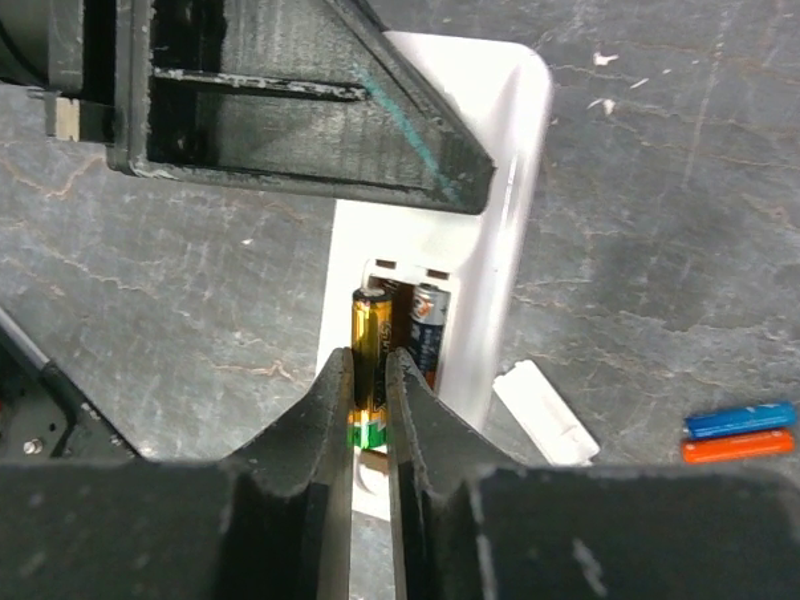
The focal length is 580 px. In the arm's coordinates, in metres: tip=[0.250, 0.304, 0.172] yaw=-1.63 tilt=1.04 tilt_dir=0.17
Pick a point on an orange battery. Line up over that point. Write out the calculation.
Orange battery: pixel (766, 444)
Spot straight below the gripper: (488, 356)
Gap right in the image ~ 0.120 m
Gap up in the image ~ -0.038 m
Image right, in the arm's axes = (cos(yaw), sin(yaw)) = (cos(-1.63), sin(-1.63)) = (-0.059, -0.998)
Image up, in the arm's axes = (-sin(yaw), cos(yaw)) = (0.998, -0.059)
Move = gap right * image right + gap up * image up = 0.120 * (-0.059, -0.998) + (-0.038) * (0.998, -0.059) = (-0.045, -0.118) m
Target = tip + move = (0.250, 0.304) + (-0.045, -0.118) = (0.205, 0.186) m
Length of the move = sqrt((-0.045)**2 + (-0.118)**2) = 0.126 m
Lined up already (within 0.02 m)? 0.126 >= 0.02, so no
